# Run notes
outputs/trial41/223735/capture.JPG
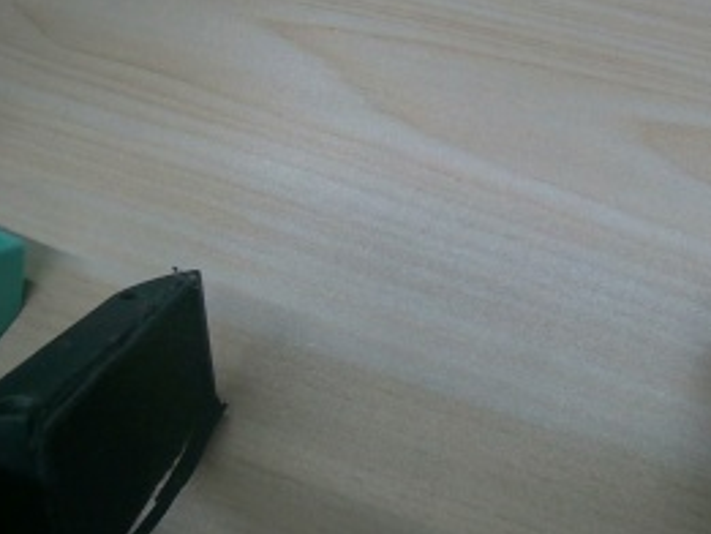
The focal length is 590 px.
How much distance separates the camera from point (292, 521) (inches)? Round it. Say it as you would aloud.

four inches

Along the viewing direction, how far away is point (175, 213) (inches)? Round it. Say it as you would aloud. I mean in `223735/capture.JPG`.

five inches

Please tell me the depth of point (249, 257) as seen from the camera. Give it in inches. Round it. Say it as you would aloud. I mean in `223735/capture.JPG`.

four inches

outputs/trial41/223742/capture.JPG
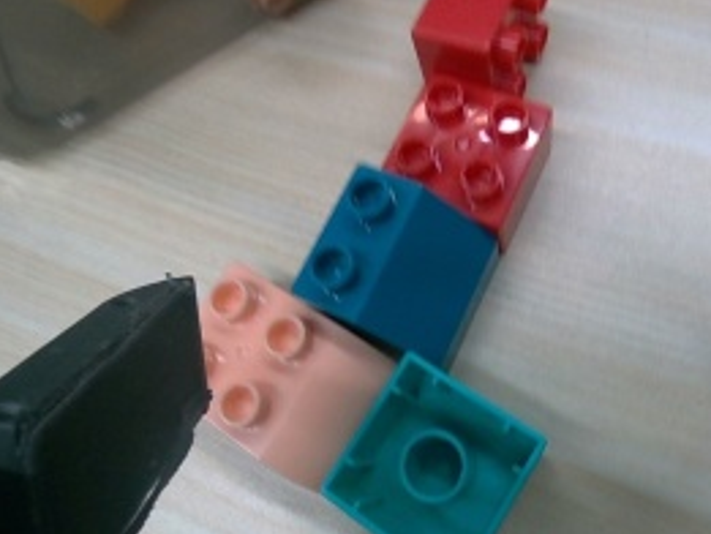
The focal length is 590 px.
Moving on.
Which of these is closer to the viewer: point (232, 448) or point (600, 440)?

point (600, 440)

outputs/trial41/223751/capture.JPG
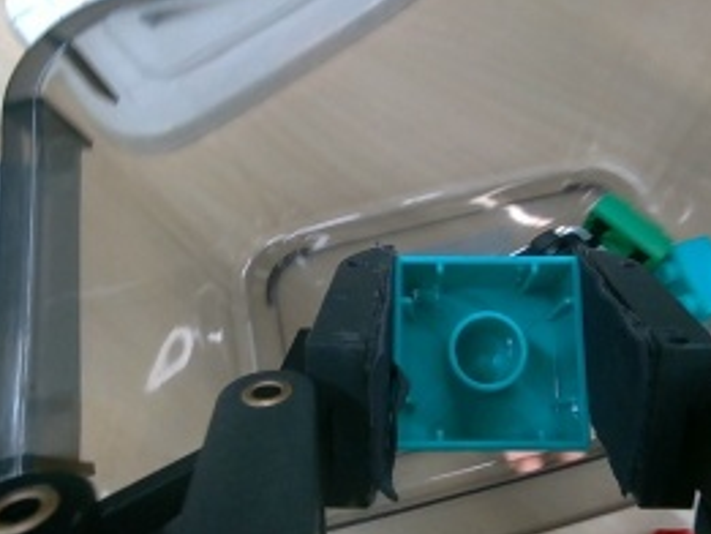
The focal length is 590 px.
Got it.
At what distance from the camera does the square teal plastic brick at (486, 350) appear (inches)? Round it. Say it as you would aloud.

four inches

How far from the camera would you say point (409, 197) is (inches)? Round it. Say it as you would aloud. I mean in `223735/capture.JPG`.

five inches

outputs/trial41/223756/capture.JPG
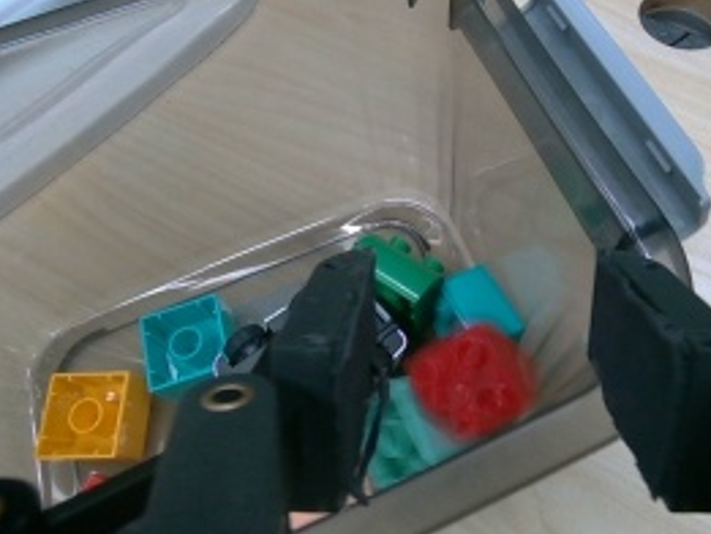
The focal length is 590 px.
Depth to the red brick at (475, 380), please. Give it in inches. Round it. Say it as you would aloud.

eight inches

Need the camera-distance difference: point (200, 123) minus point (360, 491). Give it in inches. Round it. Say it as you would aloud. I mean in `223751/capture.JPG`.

nine inches

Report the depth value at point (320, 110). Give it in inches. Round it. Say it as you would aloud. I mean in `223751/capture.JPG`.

twelve inches

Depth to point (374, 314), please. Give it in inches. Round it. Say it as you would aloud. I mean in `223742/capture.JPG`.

five inches

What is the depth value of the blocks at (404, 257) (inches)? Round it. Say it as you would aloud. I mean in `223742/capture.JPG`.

five inches

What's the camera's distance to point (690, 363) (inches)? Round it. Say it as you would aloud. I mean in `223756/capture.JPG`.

three inches

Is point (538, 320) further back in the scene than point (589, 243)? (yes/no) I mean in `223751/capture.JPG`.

no

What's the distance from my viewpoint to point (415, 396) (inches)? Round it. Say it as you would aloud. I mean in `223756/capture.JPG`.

eight inches

